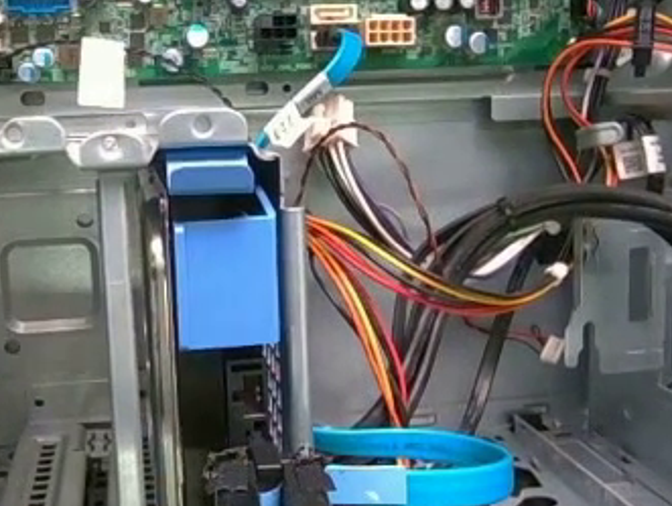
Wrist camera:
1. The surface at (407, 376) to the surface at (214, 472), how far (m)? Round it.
0.12
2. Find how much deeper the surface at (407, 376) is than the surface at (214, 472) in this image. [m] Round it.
0.11
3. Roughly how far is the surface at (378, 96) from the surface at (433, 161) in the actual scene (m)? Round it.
0.04
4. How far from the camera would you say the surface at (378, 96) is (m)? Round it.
0.32
